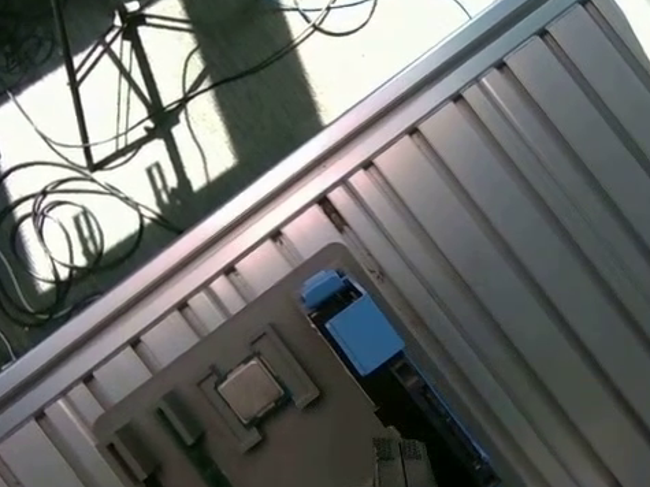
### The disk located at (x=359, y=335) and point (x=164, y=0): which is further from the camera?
Point (x=164, y=0).

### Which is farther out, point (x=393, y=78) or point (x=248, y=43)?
Point (x=248, y=43).

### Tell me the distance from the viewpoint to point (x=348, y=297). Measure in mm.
Around 227 mm.

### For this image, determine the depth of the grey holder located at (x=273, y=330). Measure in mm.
Around 354 mm.

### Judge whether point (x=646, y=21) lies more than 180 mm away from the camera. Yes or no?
Yes.

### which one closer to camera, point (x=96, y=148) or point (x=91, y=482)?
Point (x=91, y=482).

